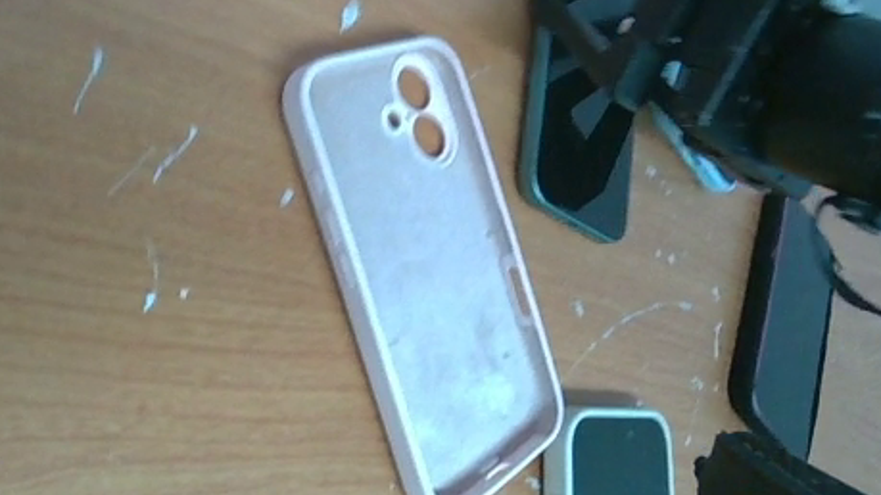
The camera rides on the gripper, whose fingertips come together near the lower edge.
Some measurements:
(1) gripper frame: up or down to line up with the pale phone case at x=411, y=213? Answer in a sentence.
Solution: For pointing at the pale phone case at x=411, y=213, the required vertical shift in the tool frame is down.
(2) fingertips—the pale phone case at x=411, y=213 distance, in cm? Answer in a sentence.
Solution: The Euclidean distance from the gripper fingertips to the pale phone case at x=411, y=213 is 16.5 cm.
